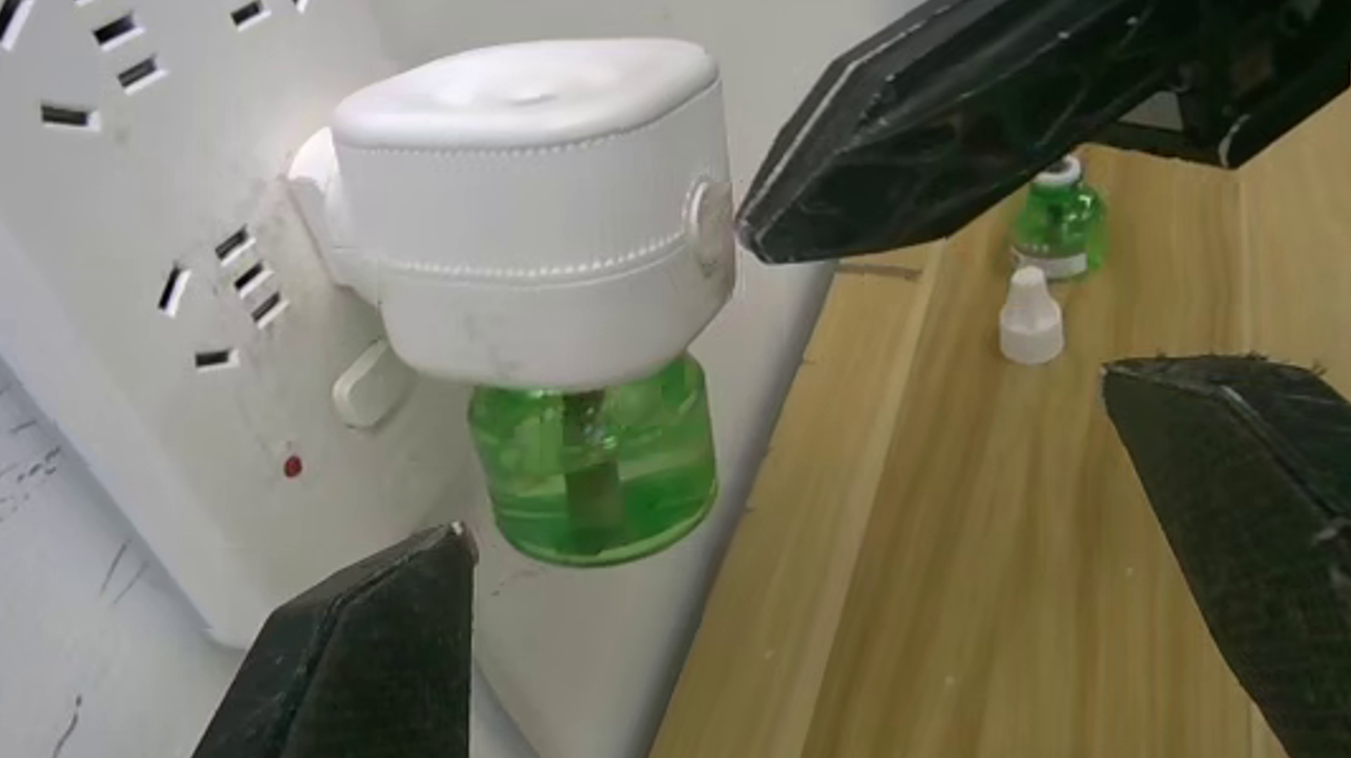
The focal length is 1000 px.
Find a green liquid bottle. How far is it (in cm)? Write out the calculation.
Pixel: (594, 465)
Edge pixels: (488, 484), (713, 450)
Size in pixels = √((713 − 488)² + (484 − 450)²) = 228 px
True size ≈ 3.8 cm
Depth = focal length × true size / size in pixels = 1000 × 3.8 / 228 = 16.7 cm
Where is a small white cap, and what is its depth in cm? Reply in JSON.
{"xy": [1032, 315], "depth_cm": 36.7}
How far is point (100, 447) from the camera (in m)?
0.13
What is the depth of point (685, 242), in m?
0.13
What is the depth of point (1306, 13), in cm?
14.7
